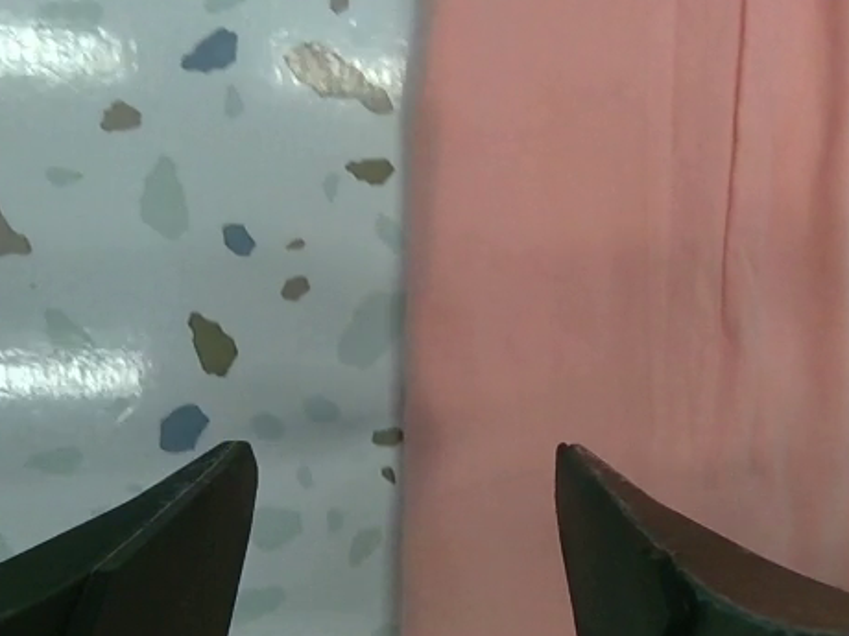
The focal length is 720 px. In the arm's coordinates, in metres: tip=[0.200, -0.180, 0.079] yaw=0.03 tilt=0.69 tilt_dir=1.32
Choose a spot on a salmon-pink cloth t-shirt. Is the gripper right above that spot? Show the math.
Salmon-pink cloth t-shirt: pixel (715, 120)
Spot straight below the gripper: (359, 378)
Error right in the image ≈ 0.109 m
Error up in the image ≈ 0.078 m
Image right, in the arm's axes = (cos(yaw), sin(yaw)) = (cos(0.03), sin(0.03)) = (1.000, 0.030)
Image up, in the arm's axes = (-sin(yaw), cos(yaw)) = (-0.030, 1.000)
Move = error right × image right + error up × image up = 0.109 × (1.000, 0.030) + 0.078 × (-0.030, 1.000) = (0.107, 0.081) m
Goal = tip + move = (0.200, -0.180) + (0.107, 0.081) = (0.307, -0.099) m
Length of the move = √(0.107² + 0.081²) = 0.134 m
Lined up (within 0.02 m)? 0.134 ≥ 0.02, so no
